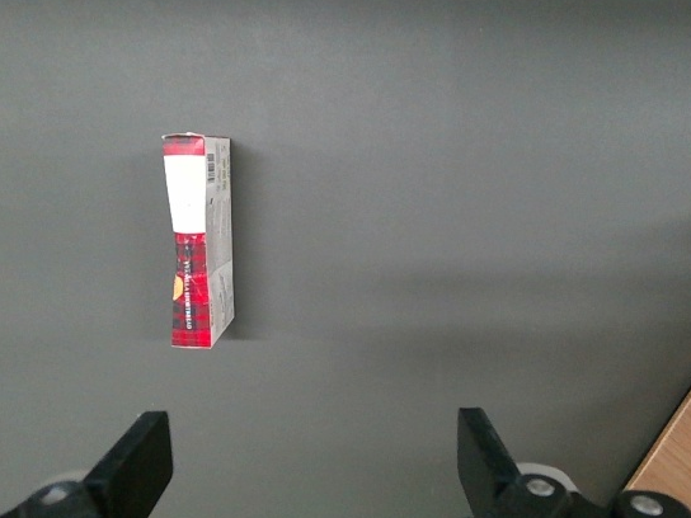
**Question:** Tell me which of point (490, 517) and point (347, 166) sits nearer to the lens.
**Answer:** point (490, 517)

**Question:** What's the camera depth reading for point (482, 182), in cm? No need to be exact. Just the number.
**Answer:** 54

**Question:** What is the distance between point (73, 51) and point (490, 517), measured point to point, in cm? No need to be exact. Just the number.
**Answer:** 59

